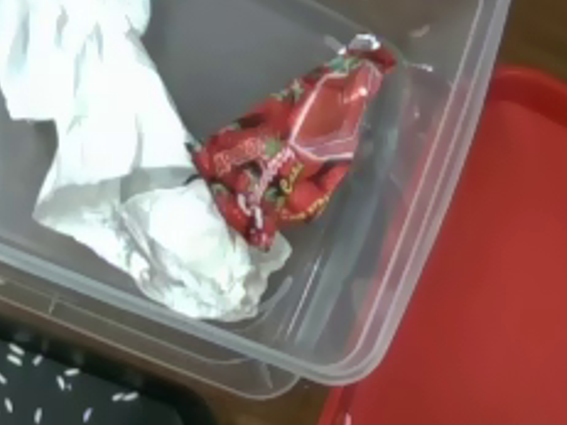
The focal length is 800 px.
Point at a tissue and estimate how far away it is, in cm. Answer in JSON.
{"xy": [104, 84], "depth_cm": 32.8}
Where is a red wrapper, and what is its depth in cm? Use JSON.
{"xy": [290, 148], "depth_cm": 35.8}
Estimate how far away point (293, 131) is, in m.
0.362
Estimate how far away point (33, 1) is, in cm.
33.1
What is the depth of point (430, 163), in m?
0.301
